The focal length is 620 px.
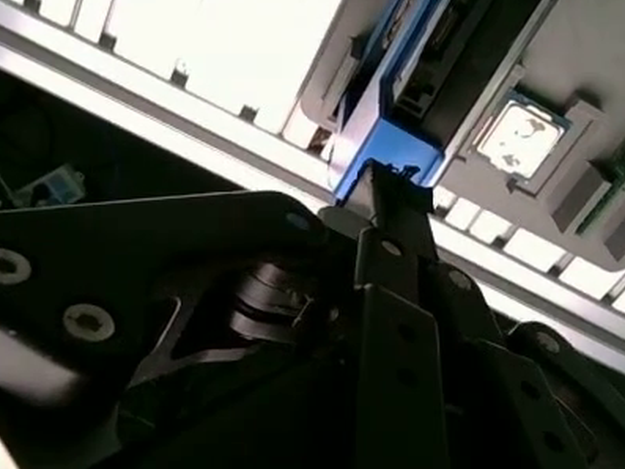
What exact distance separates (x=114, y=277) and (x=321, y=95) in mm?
249

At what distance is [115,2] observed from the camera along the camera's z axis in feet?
1.020

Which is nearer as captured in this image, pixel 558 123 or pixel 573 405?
pixel 573 405

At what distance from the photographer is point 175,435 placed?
0.070 meters

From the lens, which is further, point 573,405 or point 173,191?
point 173,191

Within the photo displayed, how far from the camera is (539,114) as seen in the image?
11.82 inches

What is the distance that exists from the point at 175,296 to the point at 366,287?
0.030 m

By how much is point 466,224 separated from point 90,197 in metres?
1.086

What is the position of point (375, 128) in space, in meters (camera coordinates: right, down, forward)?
(0.017, -0.028, 0.166)

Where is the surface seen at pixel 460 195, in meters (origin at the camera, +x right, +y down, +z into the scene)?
(0.081, -0.021, 0.337)

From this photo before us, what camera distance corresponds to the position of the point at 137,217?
96mm

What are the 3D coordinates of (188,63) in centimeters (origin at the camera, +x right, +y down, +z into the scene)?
(-6.4, -8.8, 32.3)

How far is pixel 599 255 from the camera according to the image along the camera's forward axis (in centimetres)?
34.5

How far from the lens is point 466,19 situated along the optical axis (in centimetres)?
15.5

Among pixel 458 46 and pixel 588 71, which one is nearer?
pixel 458 46

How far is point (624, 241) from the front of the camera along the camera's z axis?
1.059 ft

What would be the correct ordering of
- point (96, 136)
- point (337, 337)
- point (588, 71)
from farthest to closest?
point (96, 136) > point (588, 71) > point (337, 337)

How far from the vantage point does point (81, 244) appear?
85mm

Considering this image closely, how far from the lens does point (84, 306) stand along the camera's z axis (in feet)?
0.249

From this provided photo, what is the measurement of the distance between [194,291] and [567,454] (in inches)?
2.33

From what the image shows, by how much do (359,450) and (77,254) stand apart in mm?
45

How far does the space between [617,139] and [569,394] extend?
9.61 inches

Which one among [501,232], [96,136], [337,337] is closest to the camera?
[337,337]
